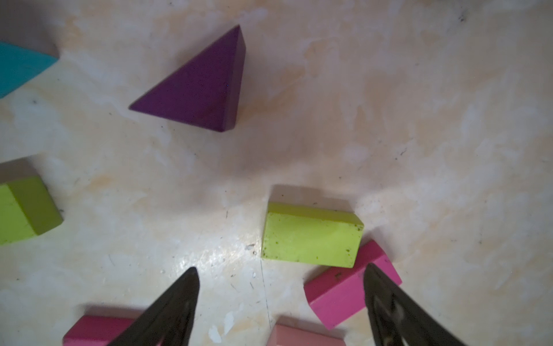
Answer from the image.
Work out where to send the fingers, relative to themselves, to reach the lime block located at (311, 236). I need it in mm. right 21; up 1; forward 28
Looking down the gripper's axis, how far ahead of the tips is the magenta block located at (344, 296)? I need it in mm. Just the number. 21
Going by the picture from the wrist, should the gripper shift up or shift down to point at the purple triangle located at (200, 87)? up
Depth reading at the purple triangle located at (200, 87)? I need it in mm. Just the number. 85
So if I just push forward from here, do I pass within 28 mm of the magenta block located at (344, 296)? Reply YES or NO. NO
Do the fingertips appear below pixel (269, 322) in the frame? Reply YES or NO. NO
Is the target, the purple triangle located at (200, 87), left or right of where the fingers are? left
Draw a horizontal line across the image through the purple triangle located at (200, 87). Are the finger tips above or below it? below
